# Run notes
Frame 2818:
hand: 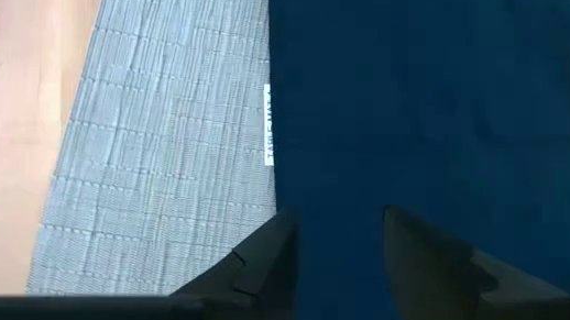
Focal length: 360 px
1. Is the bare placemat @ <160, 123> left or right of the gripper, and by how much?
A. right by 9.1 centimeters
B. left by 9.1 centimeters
B.
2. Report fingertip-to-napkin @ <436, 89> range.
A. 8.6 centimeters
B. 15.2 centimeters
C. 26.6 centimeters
B.
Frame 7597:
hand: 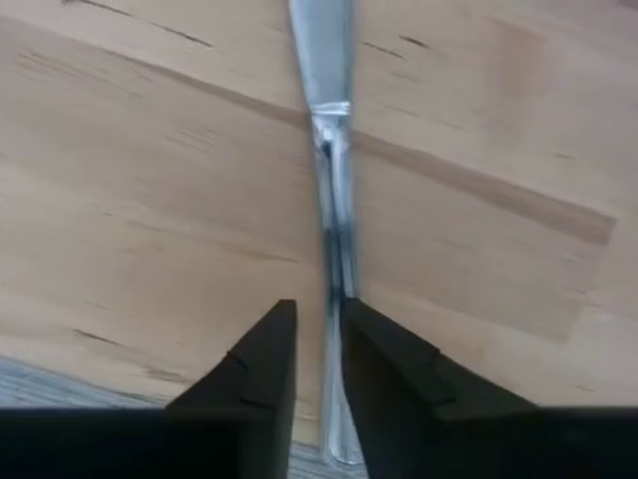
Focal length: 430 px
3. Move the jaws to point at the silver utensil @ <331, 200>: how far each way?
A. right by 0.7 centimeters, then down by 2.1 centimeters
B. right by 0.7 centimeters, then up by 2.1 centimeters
B.
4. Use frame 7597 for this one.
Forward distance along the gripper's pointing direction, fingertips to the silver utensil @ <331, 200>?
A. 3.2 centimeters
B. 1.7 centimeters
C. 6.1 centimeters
A.
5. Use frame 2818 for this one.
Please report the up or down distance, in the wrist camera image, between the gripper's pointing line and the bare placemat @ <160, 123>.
Up by 0.4 centimeters.
